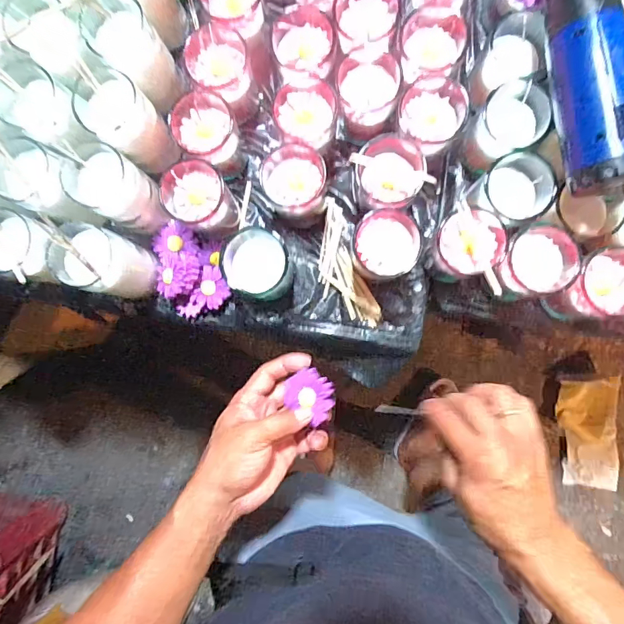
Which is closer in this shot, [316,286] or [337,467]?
[316,286]

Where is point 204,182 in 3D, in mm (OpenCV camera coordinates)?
(-121, -146, 481)

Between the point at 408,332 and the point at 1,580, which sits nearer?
the point at 408,332

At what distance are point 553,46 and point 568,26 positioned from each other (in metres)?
0.02

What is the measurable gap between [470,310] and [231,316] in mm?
297

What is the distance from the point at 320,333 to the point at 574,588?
0.34m

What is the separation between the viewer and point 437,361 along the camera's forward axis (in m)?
1.24

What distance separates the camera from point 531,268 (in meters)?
0.45

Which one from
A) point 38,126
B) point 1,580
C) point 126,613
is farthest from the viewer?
point 1,580

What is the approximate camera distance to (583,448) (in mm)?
1157

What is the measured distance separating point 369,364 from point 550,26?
400mm

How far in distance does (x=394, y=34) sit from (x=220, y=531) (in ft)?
1.74

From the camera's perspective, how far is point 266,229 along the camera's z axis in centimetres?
53.7

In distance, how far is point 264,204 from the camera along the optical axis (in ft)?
1.79

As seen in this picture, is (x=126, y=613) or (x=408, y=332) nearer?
(x=126, y=613)

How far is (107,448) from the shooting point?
50.55 inches

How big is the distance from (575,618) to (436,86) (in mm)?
491

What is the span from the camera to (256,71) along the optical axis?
53.2 centimetres

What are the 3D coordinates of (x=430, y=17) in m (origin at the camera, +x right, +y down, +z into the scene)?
(0.128, -0.318, 0.461)

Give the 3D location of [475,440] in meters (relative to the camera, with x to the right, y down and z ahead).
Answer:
(0.131, 0.103, 0.343)

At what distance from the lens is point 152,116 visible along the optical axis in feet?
1.54

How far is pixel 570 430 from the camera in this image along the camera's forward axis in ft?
3.81

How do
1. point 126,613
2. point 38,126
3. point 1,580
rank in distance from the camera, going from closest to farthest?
point 126,613, point 38,126, point 1,580
